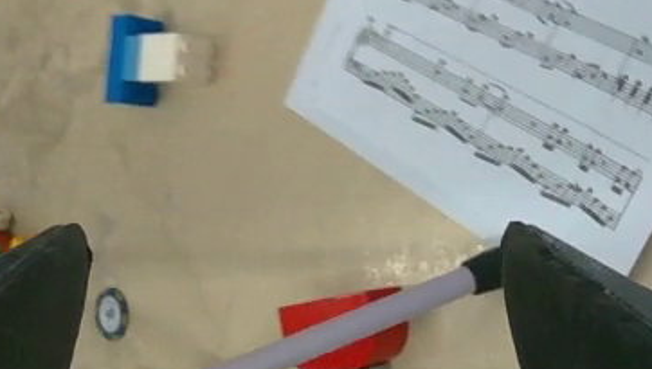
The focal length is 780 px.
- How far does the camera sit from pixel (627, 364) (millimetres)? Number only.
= 95
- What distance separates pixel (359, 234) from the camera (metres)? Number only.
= 0.448
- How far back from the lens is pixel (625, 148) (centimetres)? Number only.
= 35.3
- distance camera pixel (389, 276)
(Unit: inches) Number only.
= 17.1
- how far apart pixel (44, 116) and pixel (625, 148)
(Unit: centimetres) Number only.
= 49.7
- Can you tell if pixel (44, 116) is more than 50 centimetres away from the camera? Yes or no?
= yes
